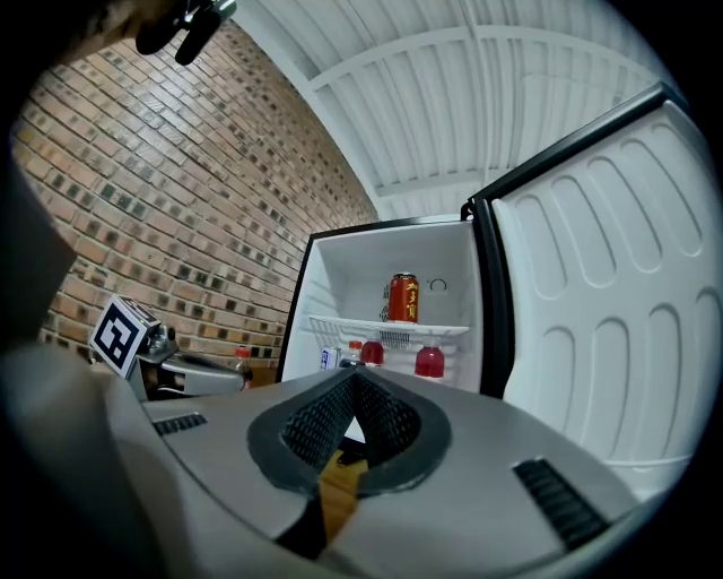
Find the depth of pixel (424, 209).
223 cm from the camera.
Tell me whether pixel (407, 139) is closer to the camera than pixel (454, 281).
no
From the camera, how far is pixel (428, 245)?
Roughly 38 cm from the viewpoint.
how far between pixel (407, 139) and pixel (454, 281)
172 cm or so.
